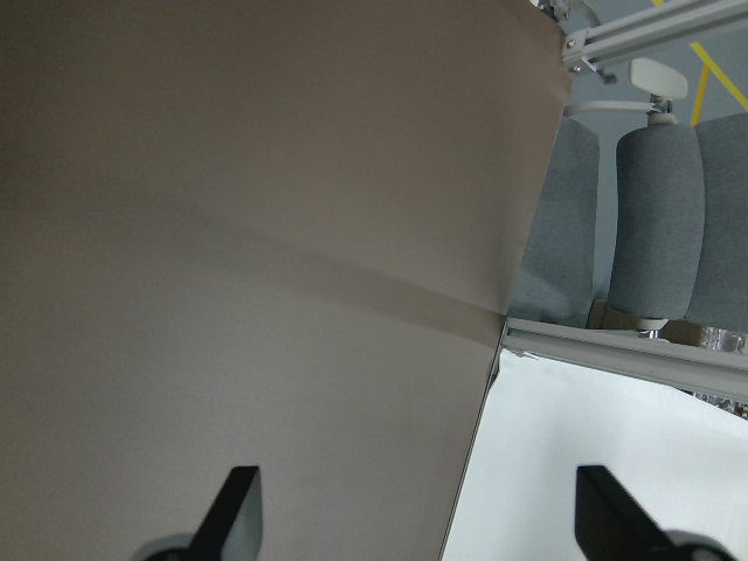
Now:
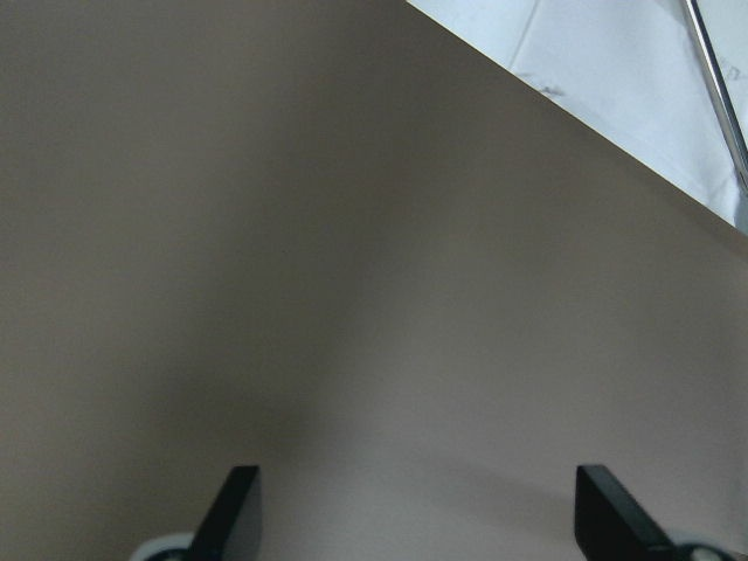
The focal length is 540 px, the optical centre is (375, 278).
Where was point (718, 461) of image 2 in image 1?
[481, 232]
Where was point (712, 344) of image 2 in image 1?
[487, 118]
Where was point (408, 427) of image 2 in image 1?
[118, 162]
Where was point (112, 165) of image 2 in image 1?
out of view
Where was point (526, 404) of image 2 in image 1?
[272, 154]
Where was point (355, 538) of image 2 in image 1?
[50, 277]
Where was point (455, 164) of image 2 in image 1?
out of view
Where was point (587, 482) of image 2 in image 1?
on the gripper
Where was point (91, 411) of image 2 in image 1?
out of view
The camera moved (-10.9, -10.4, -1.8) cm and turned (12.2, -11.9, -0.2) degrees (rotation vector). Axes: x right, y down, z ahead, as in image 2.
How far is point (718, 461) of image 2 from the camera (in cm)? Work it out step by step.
Same point in image 1: (481, 232)
Lens distortion: small
With the camera's turn undone = (481, 232) rotated by (-12.2, 11.9, 0.2) degrees = (605, 349)
Shift in x = 605 − 718 = -113 px
Pixels from centre = 605 − 375 = 230 px
Depth = (focal length × move right − pixels from centre × move ahead) ÷ shift = (540 × (-10.9) − 230 × (-1.8)) ÷ (-113) = (-5886 − (-414)) ÷ (-113) = -5472 ÷ (-113) = 48.4 cm
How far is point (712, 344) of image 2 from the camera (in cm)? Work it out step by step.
Same point in image 1: (487, 118)
Lens distortion: small
With the camera's turn undone = (487, 118) rotated by (-12.2, 11.9, 0.2) degrees = (605, 232)
Shift in y = 232 − 344 = -112 px
Pixels from centre = 232 − 278 = -46 px
Depth = (focal length × move down − pixels from centre × move ahead) ÷ shift = (540 × (-10.4) − (-46) × (-1.8)) ÷ (-112) = (-5616 − 82.8) ÷ (-112) = -5698.8 ÷ (-112) = 50.9 cm
